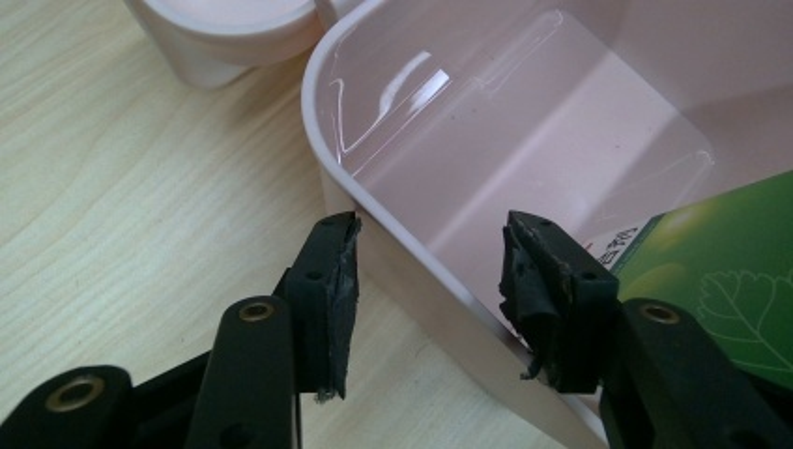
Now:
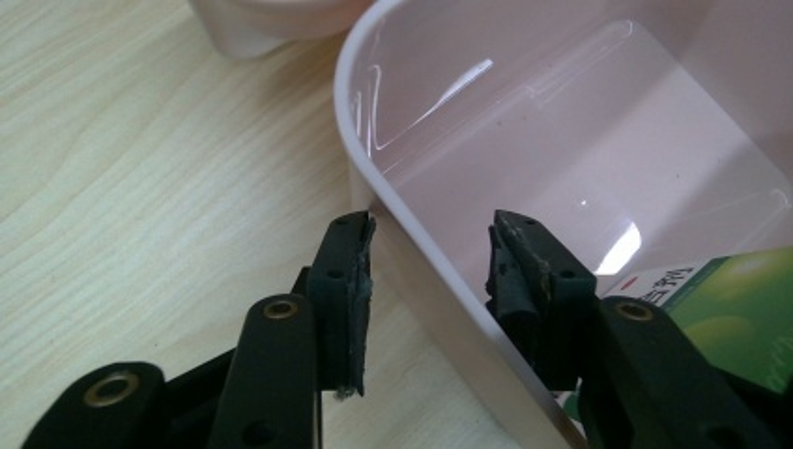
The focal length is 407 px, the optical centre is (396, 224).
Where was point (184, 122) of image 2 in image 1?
[196, 128]
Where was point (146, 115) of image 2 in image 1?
[159, 122]
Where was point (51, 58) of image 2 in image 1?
[62, 71]
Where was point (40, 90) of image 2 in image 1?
[53, 102]
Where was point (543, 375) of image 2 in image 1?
on the gripper
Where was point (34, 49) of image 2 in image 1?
[45, 62]
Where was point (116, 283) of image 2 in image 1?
[140, 283]
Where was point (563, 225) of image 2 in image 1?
[553, 211]
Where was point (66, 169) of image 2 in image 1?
[83, 176]
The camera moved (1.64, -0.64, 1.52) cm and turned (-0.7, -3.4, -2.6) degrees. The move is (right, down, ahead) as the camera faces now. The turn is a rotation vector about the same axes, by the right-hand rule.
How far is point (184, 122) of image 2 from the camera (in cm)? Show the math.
In image 1: (196, 128)
Lens distortion: small
Corrected for the turn = (196, 128) rotated by (0.7, 3.4, 2.6) degrees = (229, 117)
Parallax in x = 229 − 184 = 45 px
Pixels from centre = 229 − 396 = -167 px
Depth = (focal length × move right − pixels from centre × move ahead) ÷ parallax = (407 × 1.64 − (-167) × 1.52) ÷ 45 = (667.48 − (-253.84)) ÷ 45 = 921.32 ÷ 45 = 20.5 cm
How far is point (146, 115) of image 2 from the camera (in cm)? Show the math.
In image 1: (159, 122)
Lens distortion: small
Corrected for the turn = (159, 122) rotated by (0.7, 3.4, 2.6) degrees = (194, 110)
Parallax in x = 194 − 146 = 48 px
Pixels from centre = 194 − 396 = -202 px
Depth = (focal length × move right − pixels from centre × move ahead) ÷ parallax = (407 × 1.64 − (-202) × 1.52) ÷ 48 = (667.48 − (-307.04)) ÷ 48 = 974.52 ÷ 48 = 20.3 cm
